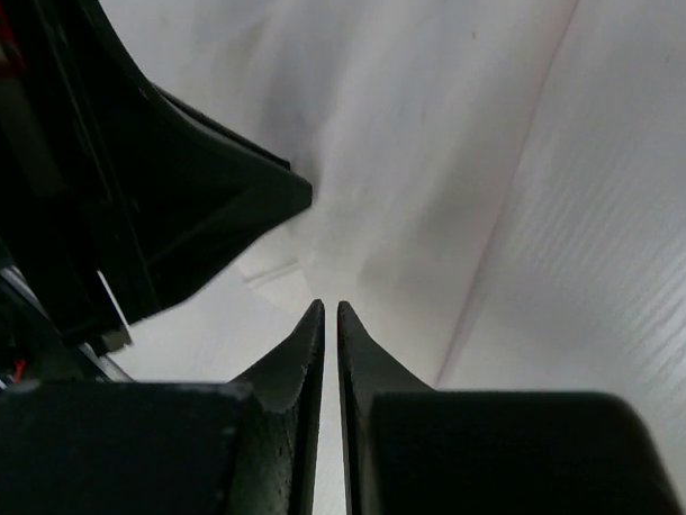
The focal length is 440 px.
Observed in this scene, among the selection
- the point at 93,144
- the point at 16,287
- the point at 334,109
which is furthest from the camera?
the point at 16,287

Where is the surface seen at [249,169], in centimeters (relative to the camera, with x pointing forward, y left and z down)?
(15.1, 3.2, -3.0)

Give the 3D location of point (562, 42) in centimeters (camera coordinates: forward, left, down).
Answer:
(13.9, -7.0, -6.8)

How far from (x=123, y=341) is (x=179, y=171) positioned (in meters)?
0.05

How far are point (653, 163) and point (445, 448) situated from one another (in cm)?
14.2

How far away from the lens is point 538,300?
160mm

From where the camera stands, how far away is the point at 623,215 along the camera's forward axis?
14.2cm

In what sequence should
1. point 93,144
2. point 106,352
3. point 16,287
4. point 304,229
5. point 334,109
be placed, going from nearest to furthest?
point 93,144
point 106,352
point 334,109
point 304,229
point 16,287

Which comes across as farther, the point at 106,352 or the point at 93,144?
the point at 106,352

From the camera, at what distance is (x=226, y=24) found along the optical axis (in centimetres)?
19.7

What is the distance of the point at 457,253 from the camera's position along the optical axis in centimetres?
17.1

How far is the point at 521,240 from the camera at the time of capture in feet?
0.52

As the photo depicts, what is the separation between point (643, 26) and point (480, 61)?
4.7 cm

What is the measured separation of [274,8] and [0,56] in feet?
0.42

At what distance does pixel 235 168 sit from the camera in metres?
0.15

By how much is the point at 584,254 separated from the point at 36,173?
161mm

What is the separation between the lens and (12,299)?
337 mm

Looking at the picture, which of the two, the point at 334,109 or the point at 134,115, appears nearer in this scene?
the point at 134,115

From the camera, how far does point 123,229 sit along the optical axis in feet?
0.38

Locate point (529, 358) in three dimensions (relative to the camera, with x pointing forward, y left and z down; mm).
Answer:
(167, -70, 38)

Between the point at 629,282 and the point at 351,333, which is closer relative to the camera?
the point at 351,333

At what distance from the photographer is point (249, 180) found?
15.4 cm
